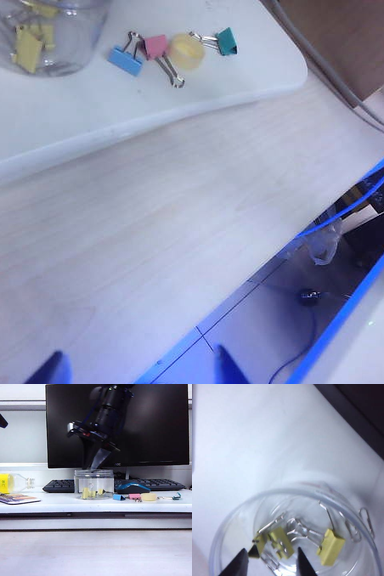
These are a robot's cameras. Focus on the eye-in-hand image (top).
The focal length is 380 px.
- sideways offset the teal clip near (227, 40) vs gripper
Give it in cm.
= 5.4 to the right
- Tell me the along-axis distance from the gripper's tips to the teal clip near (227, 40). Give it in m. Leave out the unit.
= 0.352
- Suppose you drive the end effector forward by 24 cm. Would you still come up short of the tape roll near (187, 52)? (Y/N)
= Y
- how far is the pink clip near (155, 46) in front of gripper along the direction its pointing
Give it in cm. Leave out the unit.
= 29.0
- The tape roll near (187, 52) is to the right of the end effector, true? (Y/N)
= Y
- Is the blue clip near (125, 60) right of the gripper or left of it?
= left
